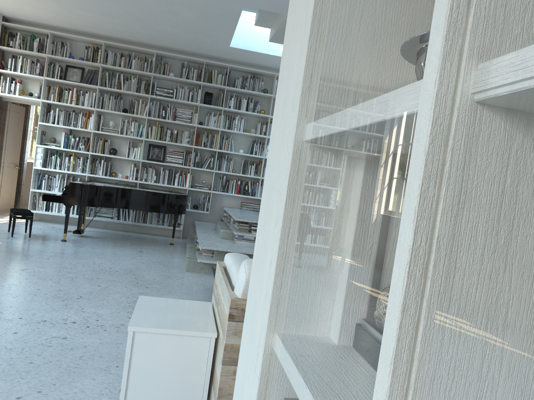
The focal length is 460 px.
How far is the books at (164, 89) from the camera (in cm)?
805.4
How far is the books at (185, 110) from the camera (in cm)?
813.1
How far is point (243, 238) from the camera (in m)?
6.258
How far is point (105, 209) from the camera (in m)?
8.014
